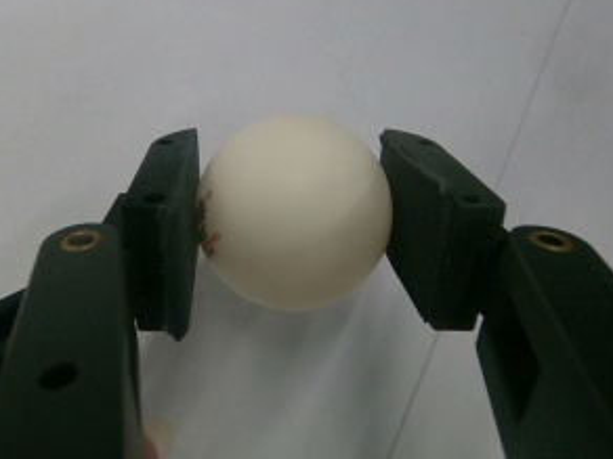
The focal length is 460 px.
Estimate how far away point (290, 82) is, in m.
0.149
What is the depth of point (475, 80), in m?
0.167
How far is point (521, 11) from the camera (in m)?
0.190
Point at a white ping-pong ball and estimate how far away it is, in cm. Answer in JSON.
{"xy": [294, 210], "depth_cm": 7.9}
